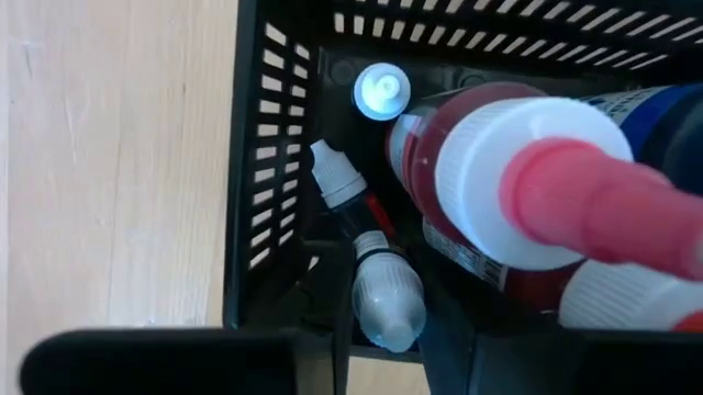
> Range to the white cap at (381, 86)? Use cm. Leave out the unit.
10.8
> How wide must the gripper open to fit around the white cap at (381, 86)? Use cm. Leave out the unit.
1.8
